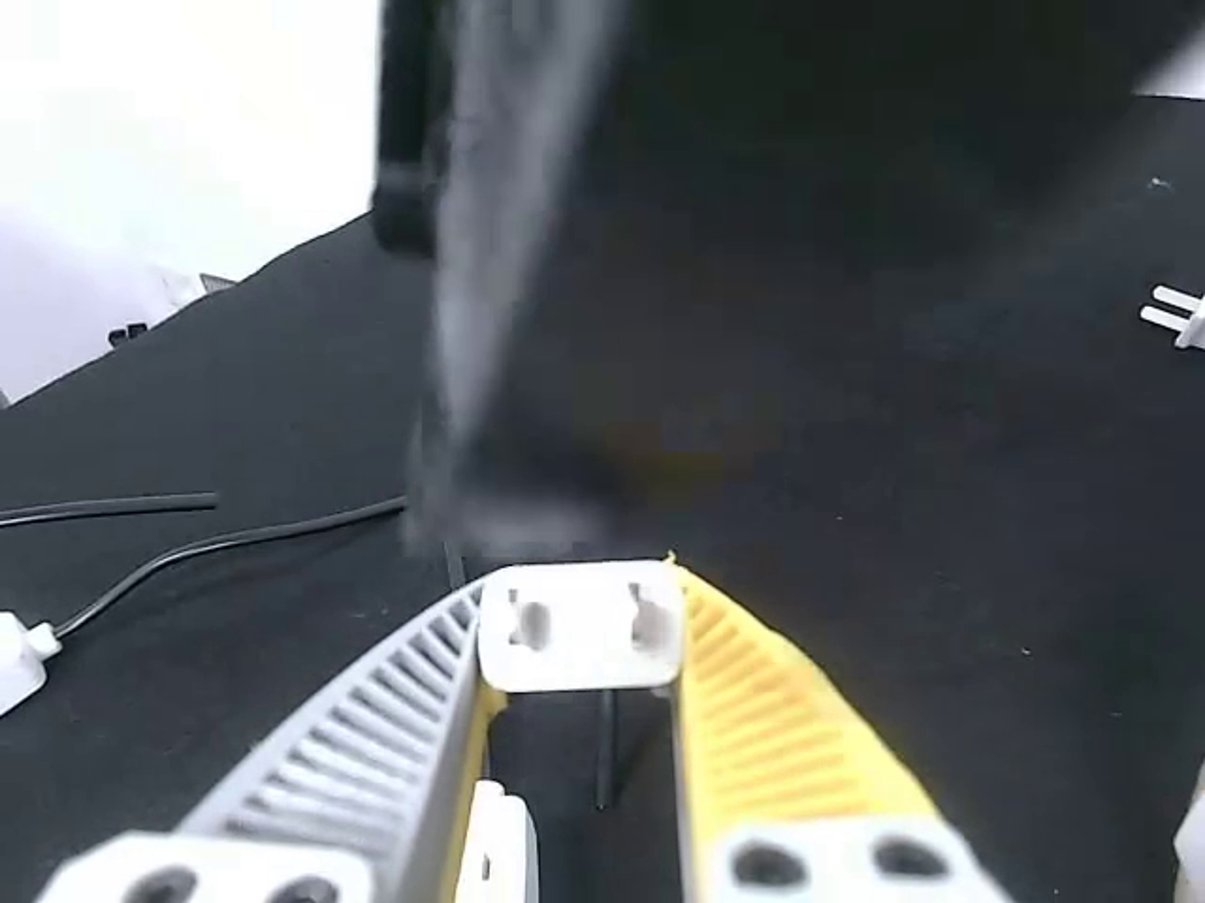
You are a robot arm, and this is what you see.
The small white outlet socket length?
Approximately 0.026 m.

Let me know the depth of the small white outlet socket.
Approximately 0.105 m.

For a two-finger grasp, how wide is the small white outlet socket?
Approximately 0.015 m.

